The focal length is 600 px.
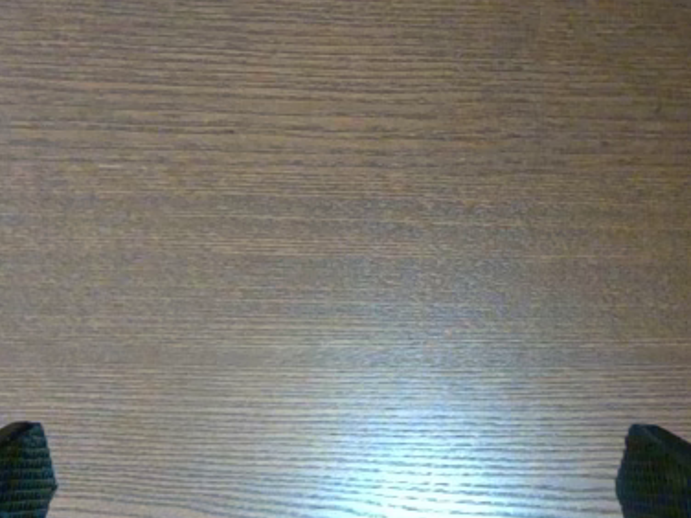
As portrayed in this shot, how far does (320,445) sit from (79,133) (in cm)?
16.5

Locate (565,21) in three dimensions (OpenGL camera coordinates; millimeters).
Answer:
(89, 97, -241)

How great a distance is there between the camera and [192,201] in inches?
9.47

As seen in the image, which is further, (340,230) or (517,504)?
(517,504)

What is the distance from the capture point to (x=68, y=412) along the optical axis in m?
0.252

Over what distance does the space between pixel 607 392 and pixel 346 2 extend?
203mm

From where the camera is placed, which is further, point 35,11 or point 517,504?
point 517,504

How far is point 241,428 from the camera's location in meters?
0.260

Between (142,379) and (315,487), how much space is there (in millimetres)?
90

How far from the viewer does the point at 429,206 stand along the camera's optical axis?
24.9 centimetres

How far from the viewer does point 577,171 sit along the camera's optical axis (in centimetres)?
25.2

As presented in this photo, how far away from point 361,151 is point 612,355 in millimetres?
144

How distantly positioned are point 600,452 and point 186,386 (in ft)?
0.615

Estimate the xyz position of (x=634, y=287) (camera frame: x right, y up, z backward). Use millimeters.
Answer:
(126, -12, -264)

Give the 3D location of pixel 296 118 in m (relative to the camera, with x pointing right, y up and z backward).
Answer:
(-0.020, 0.057, -0.238)

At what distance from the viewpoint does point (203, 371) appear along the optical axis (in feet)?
0.833

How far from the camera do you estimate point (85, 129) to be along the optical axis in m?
0.232

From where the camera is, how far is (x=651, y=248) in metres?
0.261

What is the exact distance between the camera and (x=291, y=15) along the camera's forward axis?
9.09 inches

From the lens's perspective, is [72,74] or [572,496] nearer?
[72,74]

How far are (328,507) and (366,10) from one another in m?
0.214
